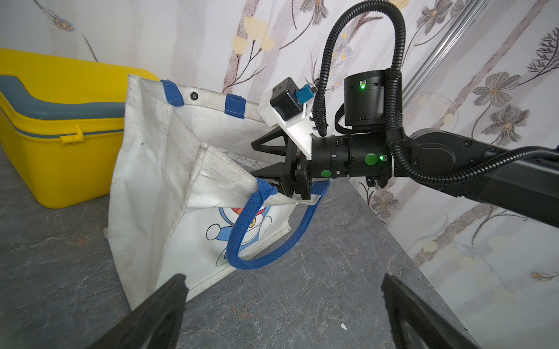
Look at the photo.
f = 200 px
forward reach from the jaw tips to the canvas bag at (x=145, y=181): 6 in
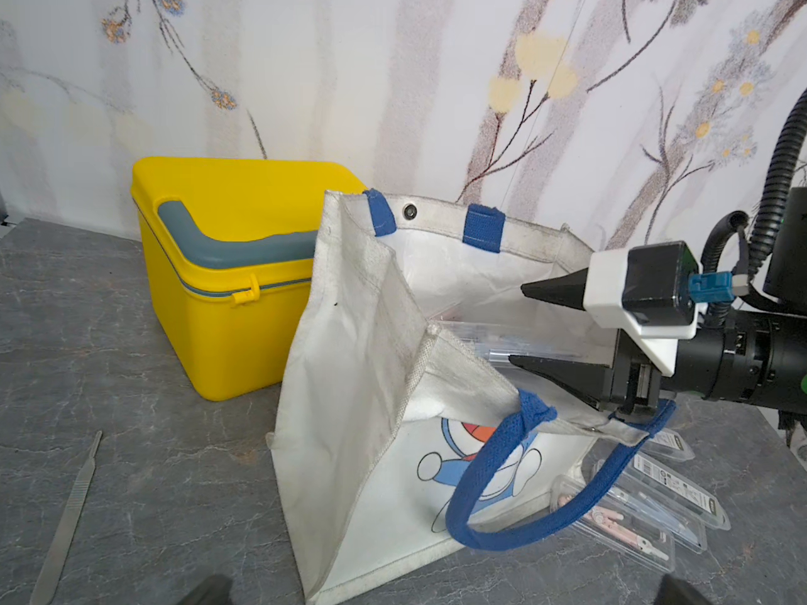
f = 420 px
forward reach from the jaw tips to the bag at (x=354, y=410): 6 in
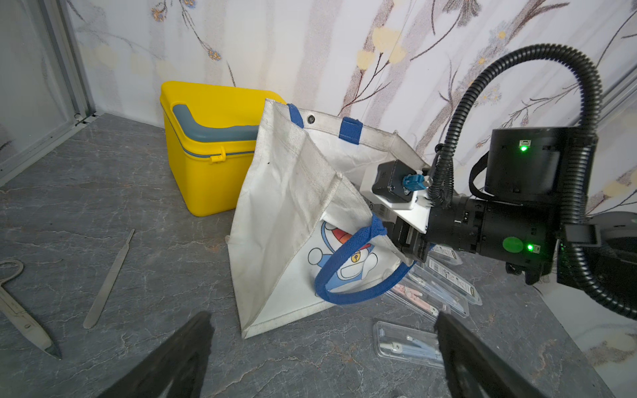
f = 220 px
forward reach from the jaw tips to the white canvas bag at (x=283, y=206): 6 in
